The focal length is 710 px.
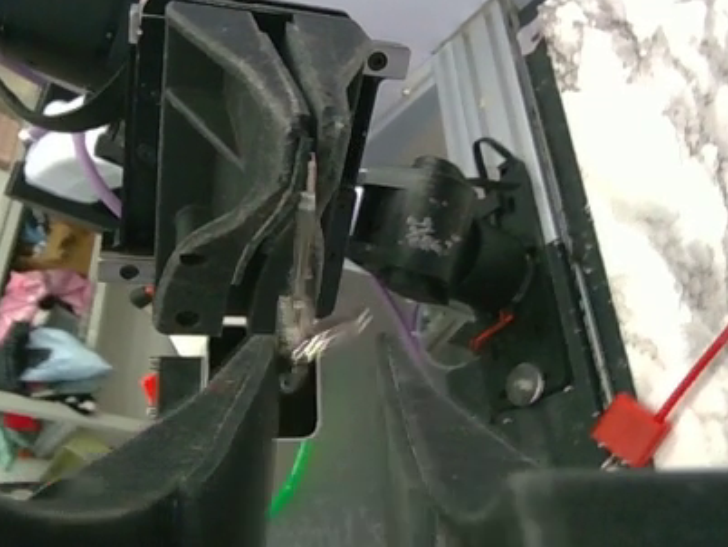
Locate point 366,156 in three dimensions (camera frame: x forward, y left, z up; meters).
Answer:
(0.782, -0.003, 0.129)

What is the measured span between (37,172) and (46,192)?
25 millimetres

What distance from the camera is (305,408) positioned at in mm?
260

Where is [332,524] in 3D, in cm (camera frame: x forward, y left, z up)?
(63.5, 2.8, -22.2)

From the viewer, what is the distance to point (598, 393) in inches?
18.35

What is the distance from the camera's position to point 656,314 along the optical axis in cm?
44.5

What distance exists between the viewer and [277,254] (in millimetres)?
197

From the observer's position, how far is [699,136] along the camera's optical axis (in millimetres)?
456

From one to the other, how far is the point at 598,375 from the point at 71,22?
379mm

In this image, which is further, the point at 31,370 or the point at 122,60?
the point at 31,370

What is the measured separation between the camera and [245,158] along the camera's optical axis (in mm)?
157

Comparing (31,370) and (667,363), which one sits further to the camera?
(31,370)

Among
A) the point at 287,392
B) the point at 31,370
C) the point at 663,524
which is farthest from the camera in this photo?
the point at 31,370

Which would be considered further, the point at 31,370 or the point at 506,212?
the point at 31,370

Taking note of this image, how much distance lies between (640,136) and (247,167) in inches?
16.08

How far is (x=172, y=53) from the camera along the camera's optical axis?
18.0cm

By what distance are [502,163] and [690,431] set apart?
26.7 centimetres

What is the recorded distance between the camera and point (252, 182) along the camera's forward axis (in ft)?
0.49

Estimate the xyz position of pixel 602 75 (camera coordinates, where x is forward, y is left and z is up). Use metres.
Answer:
(0.539, -0.182, 0.152)

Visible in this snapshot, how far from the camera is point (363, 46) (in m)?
0.18

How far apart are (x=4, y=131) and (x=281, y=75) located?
2443 mm

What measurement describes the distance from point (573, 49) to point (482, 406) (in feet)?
1.75

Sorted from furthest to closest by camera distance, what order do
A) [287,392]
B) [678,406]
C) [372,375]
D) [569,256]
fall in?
[372,375]
[569,256]
[678,406]
[287,392]
